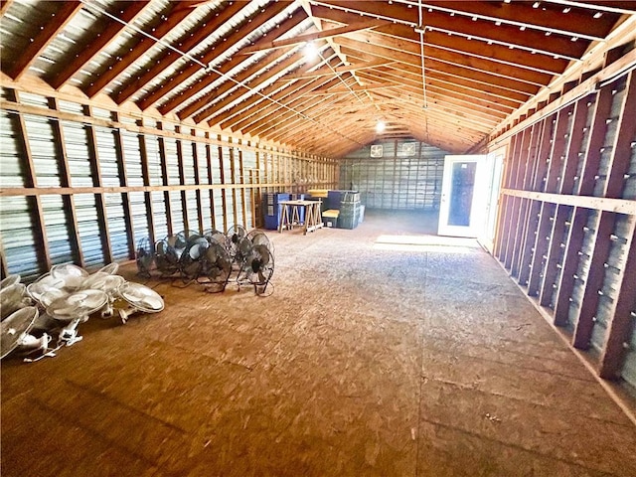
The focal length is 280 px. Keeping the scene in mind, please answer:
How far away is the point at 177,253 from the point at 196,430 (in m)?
3.15

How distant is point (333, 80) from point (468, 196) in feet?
15.2

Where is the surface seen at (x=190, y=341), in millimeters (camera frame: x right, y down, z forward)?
(-1242, 1000, 2742)

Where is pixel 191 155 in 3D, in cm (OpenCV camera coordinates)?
(-285, -187, 634)

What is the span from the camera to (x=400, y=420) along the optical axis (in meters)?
1.83

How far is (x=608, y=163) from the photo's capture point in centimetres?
246

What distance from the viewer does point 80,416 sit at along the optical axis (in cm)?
185

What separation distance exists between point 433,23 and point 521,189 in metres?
2.94

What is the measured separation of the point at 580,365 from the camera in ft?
7.88

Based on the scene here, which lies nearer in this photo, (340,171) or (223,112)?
(223,112)

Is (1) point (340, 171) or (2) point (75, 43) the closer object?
(2) point (75, 43)

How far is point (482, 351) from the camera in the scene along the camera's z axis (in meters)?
2.59

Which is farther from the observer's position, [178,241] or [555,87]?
[178,241]

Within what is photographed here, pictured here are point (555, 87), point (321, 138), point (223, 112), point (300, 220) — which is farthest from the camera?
point (321, 138)

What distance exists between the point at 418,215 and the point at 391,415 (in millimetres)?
12110

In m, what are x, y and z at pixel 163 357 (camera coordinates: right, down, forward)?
(-1.37, 1.05, 2.49)

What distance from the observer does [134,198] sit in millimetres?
5219

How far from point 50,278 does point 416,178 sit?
14.8m

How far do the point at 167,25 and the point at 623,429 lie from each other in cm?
570

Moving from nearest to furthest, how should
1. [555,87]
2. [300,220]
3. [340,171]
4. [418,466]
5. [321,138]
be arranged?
[418,466] < [555,87] < [300,220] < [321,138] < [340,171]

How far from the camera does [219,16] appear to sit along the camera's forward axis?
3.71 m

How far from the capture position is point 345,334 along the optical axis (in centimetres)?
288

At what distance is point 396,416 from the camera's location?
1.86 meters
